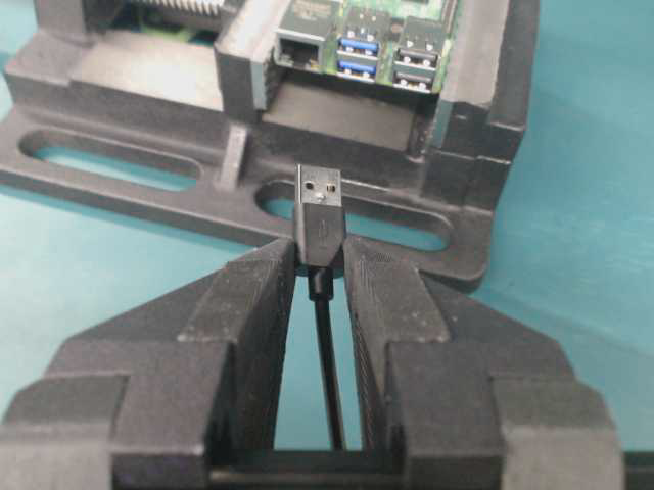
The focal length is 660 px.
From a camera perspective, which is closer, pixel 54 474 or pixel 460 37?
pixel 54 474

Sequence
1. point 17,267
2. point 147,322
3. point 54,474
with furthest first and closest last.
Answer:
point 17,267, point 147,322, point 54,474

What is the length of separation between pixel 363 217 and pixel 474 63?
71mm

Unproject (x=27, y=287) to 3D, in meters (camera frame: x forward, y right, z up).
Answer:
(0.228, -0.101, -0.012)

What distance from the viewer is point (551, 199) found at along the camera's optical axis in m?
0.273

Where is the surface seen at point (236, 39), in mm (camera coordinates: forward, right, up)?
(235, -30, 76)

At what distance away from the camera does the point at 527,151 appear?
0.962 feet

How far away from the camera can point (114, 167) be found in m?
0.272

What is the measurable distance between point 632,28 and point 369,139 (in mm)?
207

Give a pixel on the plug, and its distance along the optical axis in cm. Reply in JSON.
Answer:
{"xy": [319, 209], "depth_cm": 17.2}

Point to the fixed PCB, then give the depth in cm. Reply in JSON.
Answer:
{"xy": [373, 46], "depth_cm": 21.6}

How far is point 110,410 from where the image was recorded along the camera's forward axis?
2.83 inches

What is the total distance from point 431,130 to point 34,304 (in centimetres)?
15.0

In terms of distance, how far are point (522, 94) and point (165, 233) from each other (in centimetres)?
14.1

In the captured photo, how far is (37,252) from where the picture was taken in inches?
9.39

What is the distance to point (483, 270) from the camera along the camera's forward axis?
0.238 m

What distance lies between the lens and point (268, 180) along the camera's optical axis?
0.856 feet

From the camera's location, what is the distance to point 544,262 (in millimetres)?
251

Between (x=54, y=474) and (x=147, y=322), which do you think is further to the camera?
(x=147, y=322)
